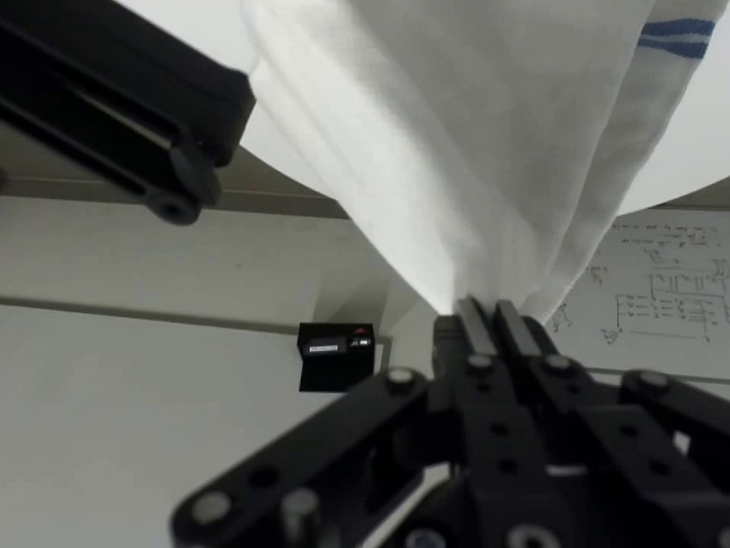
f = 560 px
Prompt: In this photo, does the spot at <431, 30> lie less than 0.4 m from the point the shot was taken from? True or false?
Response: true

Prompt: Give the depth of the spot at <508, 482> relative to the camera. Use meters. Tell me briefly.
Response: Somewhere near 0.084 m.

Prompt: What distance separates the spot at <621, 367> from the camera in meters? Tell me briefly.
Response: I'd estimate 1.483 m.

